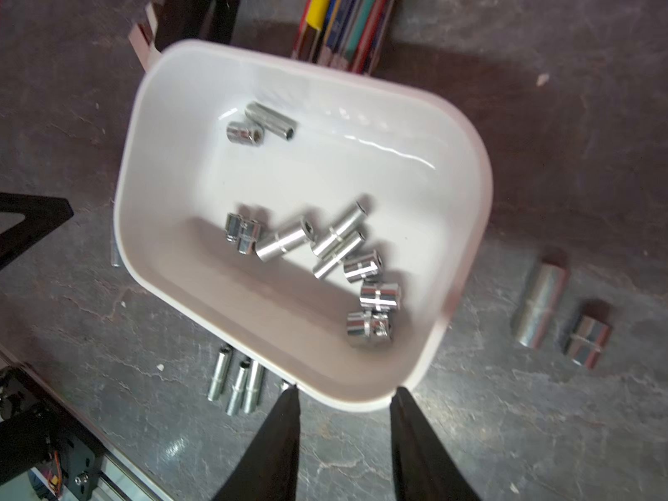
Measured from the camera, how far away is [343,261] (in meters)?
0.218

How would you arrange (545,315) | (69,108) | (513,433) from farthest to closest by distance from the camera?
1. (69,108)
2. (513,433)
3. (545,315)

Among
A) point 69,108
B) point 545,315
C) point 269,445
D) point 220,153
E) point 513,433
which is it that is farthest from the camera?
point 69,108

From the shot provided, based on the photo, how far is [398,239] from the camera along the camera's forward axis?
208mm

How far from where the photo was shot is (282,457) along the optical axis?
73 mm

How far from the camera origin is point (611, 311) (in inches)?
6.46

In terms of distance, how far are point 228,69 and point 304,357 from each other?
19.2 centimetres

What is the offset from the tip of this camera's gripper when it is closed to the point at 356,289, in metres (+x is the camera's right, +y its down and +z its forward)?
(0.015, -0.021, 0.125)

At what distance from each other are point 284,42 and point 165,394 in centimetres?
34.5

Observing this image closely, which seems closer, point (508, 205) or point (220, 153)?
point (508, 205)

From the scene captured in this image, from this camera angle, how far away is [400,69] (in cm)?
20.2

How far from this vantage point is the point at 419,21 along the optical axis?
0.197m

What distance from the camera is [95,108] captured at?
335 millimetres

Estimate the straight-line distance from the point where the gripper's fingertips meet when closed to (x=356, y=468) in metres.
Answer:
0.179

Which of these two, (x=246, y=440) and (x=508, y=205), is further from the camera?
(x=246, y=440)

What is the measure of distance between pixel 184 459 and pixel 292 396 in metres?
0.302

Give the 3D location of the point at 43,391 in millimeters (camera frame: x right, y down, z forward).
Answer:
(-394, 178, 394)

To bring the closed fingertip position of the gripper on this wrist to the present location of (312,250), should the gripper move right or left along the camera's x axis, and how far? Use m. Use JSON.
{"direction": "left", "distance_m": 0.020}

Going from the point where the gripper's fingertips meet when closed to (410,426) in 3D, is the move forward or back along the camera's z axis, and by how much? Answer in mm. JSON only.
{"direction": "back", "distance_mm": 20}

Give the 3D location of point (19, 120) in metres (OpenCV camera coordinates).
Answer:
(-0.429, -0.167, 0.392)

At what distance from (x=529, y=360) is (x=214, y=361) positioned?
0.268 metres

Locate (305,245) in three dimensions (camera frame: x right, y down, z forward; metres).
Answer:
(-0.023, -0.004, 0.235)

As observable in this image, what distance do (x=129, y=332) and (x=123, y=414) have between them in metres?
0.092

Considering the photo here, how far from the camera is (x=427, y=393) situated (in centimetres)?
20.6

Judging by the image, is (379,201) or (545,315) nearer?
(545,315)

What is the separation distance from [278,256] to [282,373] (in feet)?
0.307

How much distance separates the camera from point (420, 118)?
0.144m
